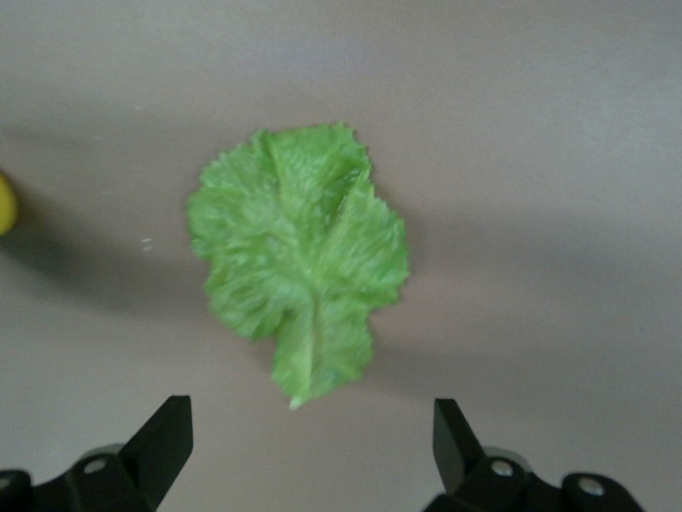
[request] Which side should I shove the yellow bottle located at [7, 200] from, right or left, so it slides out of the frame across the closer side edge? Answer in JSON.
[reply] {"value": "right"}
[request] To help someone find the leaf, should I tell them to look right of the yellow bottle located at [7, 200] in the image? Answer in JSON.
[reply] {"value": "yes"}
